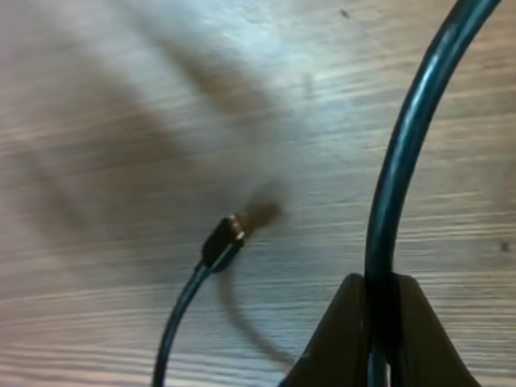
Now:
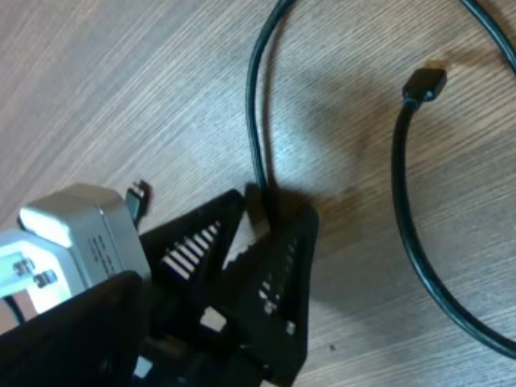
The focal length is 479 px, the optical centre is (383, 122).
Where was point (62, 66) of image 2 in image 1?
out of view
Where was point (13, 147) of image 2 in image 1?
out of view
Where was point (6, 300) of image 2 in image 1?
out of view
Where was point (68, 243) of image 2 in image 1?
out of view
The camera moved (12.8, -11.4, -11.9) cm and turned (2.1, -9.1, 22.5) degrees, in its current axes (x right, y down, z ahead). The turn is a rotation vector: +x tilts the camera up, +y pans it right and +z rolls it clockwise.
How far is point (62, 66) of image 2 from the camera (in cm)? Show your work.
Same point in image 1: out of view, so can't triangulate
Depth ≈ 34.9 cm
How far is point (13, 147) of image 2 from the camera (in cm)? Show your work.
Same point in image 1: out of view, so can't triangulate
Depth ≈ 39.4 cm
